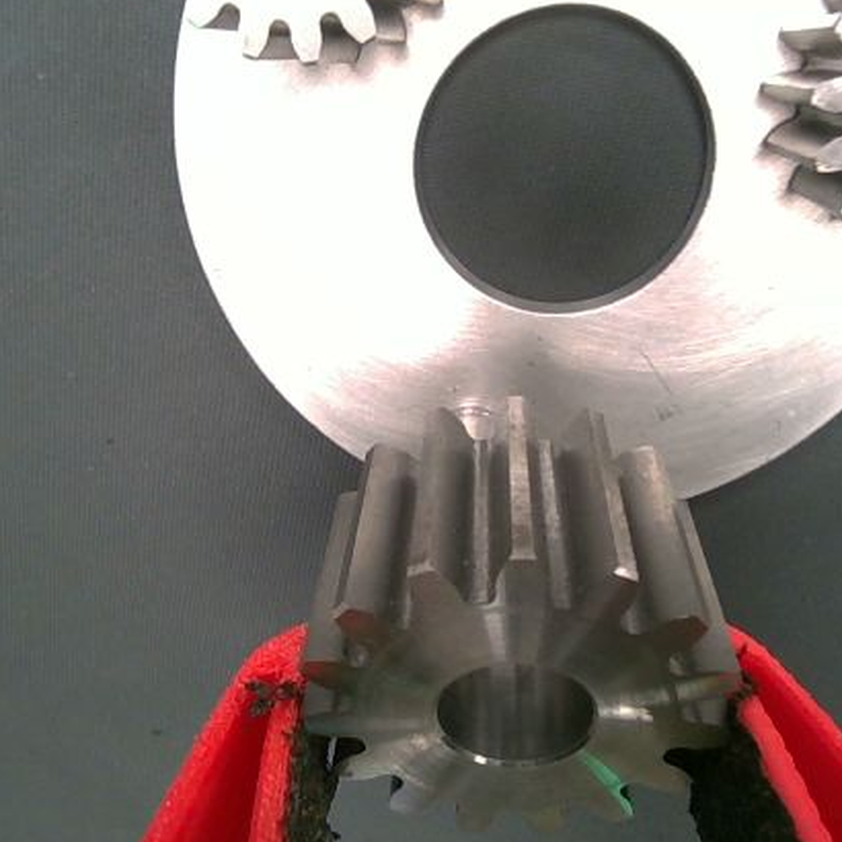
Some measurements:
- Swinging the camera right or left: which one points it more away from the shiny round metal disc?
= left
- Suppose the shiny round metal disc and a cup placed at the exact middle of the image trade positions. Which way does the shiny round metal disc travel, left or right?
= left
